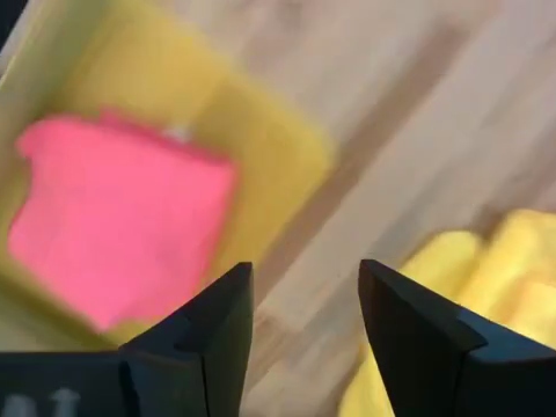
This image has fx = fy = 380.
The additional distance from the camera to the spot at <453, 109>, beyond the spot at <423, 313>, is 21.9 cm.
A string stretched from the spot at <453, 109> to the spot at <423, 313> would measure 26.1 cm.
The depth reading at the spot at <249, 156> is 28.9 cm.
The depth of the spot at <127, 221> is 26.8 cm.
